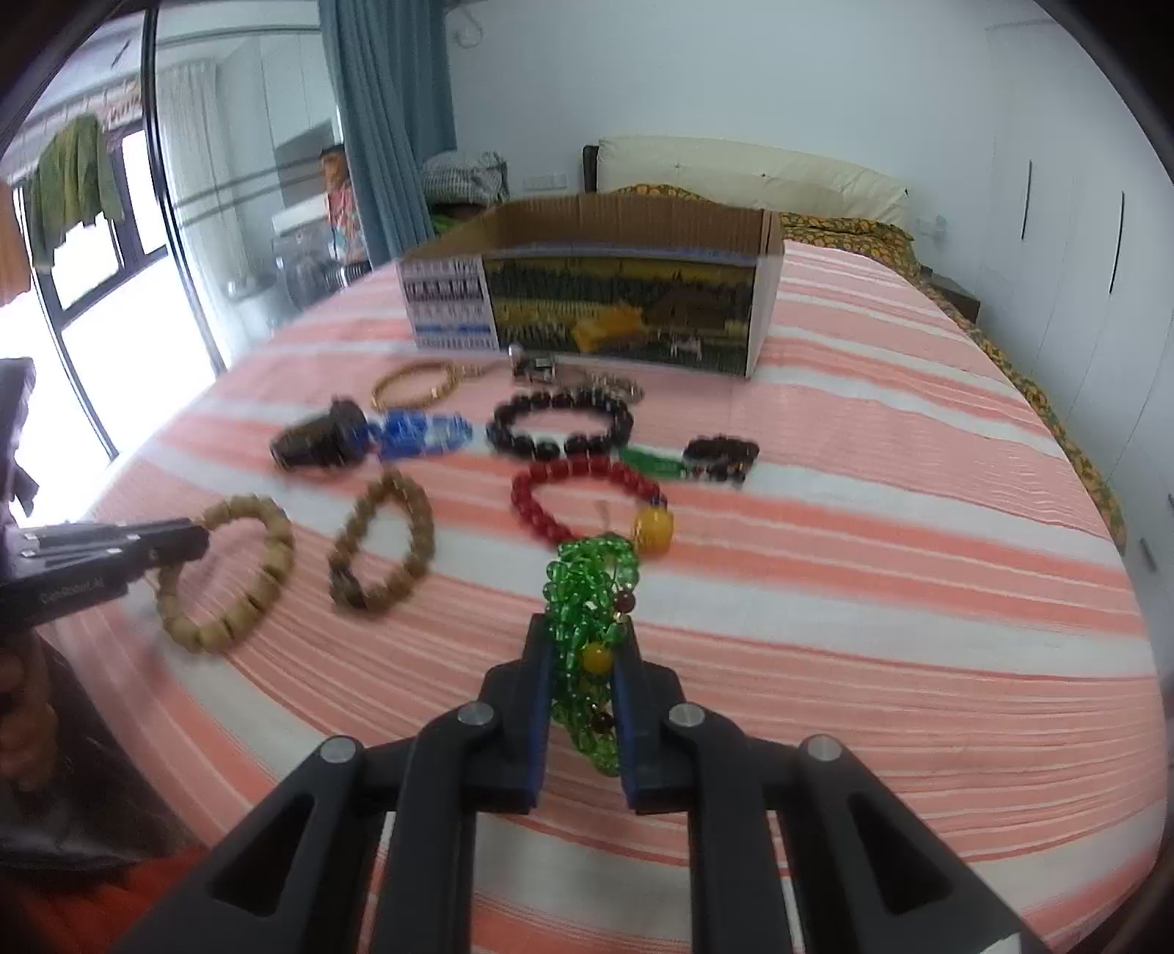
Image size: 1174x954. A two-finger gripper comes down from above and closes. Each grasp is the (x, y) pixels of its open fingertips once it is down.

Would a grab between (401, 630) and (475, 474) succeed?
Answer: No

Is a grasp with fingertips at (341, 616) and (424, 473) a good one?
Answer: Yes

